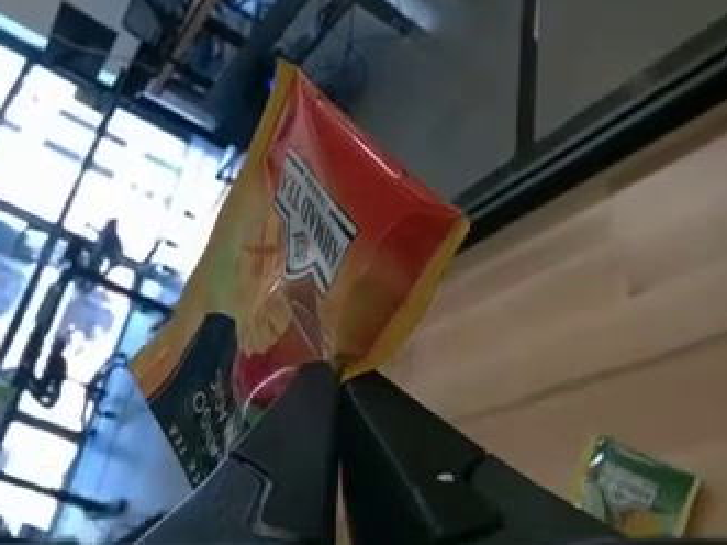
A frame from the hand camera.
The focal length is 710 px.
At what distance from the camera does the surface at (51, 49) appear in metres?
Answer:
3.5 meters
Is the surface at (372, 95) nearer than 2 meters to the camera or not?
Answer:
No
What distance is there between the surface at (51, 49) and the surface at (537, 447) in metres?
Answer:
3.8 meters
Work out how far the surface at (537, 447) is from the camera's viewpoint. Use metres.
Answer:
0.4 meters
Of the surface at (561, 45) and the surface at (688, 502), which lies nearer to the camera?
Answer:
The surface at (688, 502)
